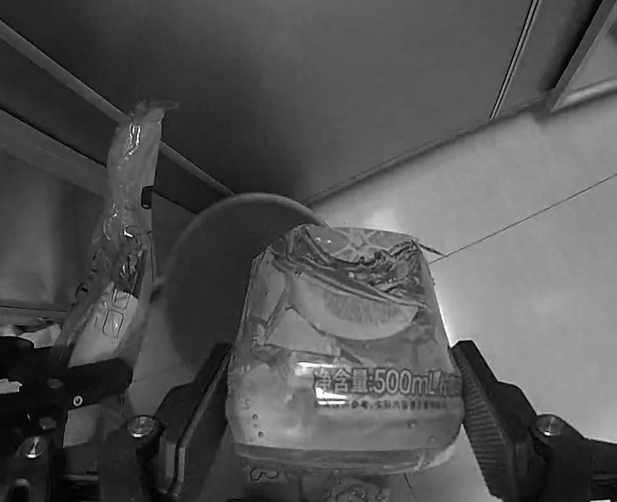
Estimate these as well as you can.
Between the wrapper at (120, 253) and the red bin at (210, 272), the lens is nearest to the wrapper.
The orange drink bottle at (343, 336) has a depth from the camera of 8.0 cm.
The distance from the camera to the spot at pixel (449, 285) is 53.0 cm.
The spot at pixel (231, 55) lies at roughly 24.2 cm from the camera.
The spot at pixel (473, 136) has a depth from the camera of 55.5 cm.
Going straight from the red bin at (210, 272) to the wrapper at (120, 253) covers 30.2 cm.
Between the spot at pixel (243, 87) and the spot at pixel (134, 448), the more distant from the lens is the spot at pixel (243, 87).
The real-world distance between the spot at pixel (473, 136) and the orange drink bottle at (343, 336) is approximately 57.3 cm.
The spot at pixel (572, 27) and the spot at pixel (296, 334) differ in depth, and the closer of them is the spot at pixel (296, 334).
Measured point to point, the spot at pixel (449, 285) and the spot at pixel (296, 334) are 49.5 cm apart.
